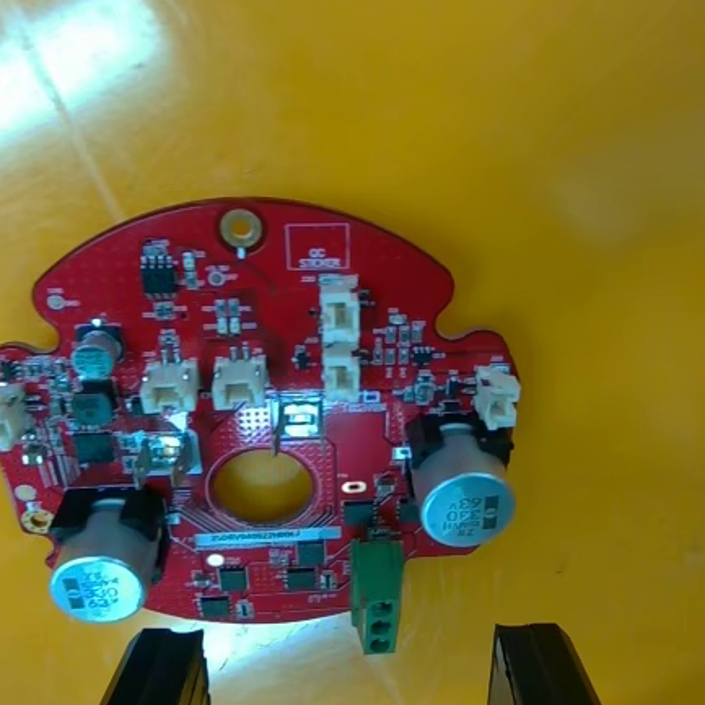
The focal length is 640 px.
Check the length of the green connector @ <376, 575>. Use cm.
2 centimeters
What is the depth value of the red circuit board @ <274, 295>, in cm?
10 centimeters
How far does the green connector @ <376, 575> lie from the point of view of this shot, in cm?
12 centimeters
